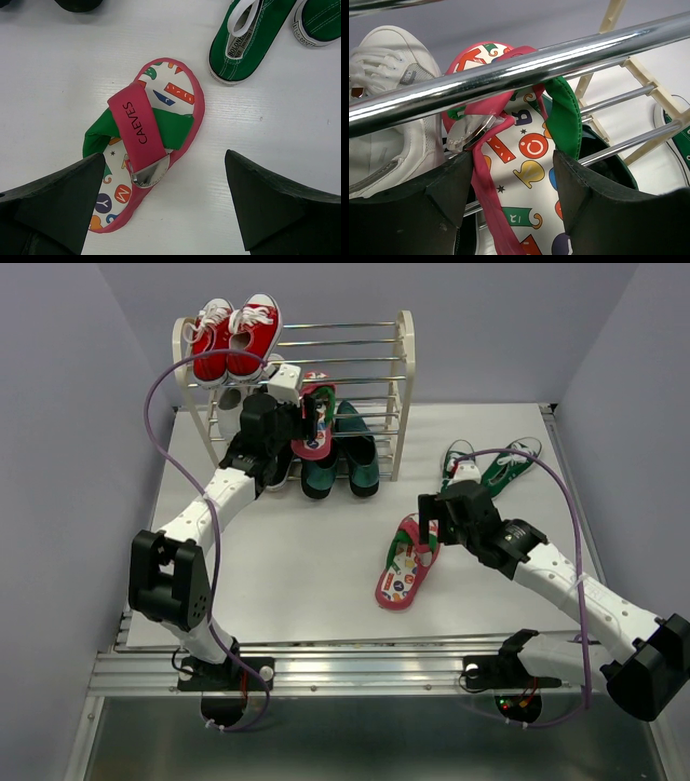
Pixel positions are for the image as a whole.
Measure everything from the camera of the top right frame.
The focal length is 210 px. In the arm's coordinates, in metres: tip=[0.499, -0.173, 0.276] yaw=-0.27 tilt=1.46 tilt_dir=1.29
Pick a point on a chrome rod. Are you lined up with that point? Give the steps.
Chrome rod: at (524, 66)
Spot straight below the gripper: (513, 168)
Offset right in the image ≈ 0.007 m
Offset up in the image ≈ 0.011 m
Image right, in the arm's axes = (cos(yaw), sin(yaw)) = (cos(-0.27), sin(-0.27)) = (0.964, -0.267)
Image up, in the arm's axes = (-sin(yaw), cos(yaw)) = (0.267, 0.964)
Move = offset right × image right + offset up × image up = 0.007 × (0.964, -0.267) + 0.011 × (0.267, 0.964) = (0.010, 0.009) m
Goal = tip + move = (0.499, -0.173) + (0.010, 0.009) = (0.509, -0.164) m
Length of the move = √(0.010² + 0.009²) = 0.013 m
Lined up (within 0.02 m)? 0.013 < 0.02, so yes
